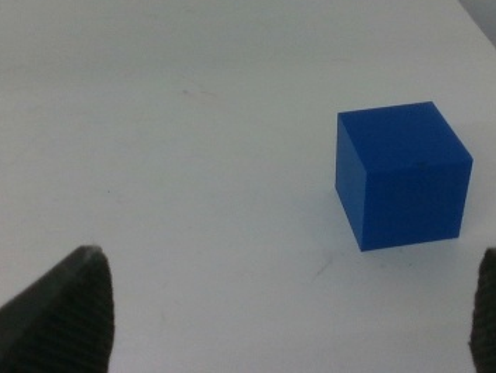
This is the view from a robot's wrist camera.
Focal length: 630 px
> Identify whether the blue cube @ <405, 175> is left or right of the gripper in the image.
right
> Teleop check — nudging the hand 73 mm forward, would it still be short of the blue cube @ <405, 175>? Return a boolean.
true
